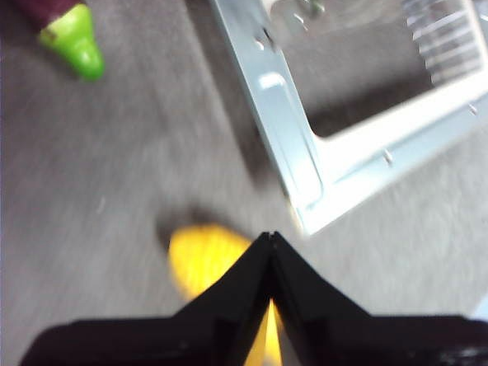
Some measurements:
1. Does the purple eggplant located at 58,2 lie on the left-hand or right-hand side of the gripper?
left
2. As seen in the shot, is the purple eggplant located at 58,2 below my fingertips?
No
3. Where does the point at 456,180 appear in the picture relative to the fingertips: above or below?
Above
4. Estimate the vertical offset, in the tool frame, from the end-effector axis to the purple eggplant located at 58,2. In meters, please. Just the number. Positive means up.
0.082
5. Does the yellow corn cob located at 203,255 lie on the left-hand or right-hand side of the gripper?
left
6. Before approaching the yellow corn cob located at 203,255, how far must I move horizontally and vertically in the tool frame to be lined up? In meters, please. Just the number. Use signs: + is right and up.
-0.035, -0.036
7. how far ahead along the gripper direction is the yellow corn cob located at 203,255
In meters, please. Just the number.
0.056
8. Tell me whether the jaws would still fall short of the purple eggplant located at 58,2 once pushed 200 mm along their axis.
No
